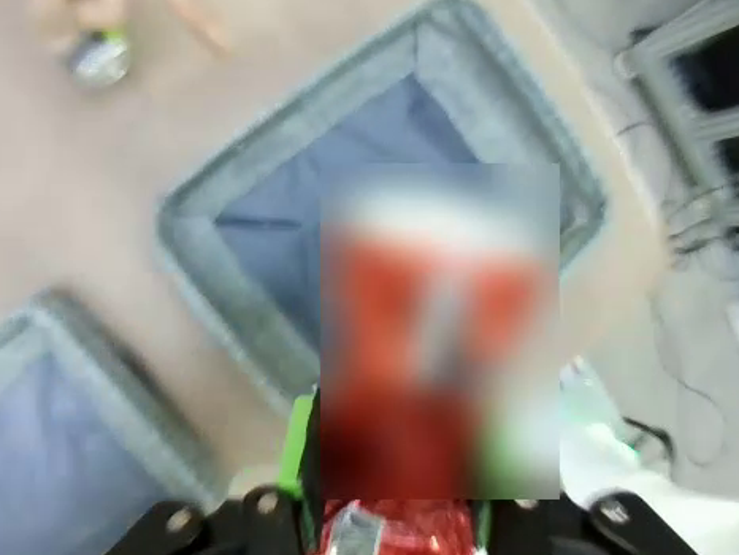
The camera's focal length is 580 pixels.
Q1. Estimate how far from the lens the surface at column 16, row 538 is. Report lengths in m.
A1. 0.377 meters

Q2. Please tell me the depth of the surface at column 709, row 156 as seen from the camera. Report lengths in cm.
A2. 147.8 centimeters

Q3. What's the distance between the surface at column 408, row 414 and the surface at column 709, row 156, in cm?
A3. 174.1 centimeters

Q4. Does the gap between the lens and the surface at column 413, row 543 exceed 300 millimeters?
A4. no

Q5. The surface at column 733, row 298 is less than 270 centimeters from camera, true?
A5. yes

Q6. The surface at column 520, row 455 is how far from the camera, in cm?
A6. 11.0 centimeters

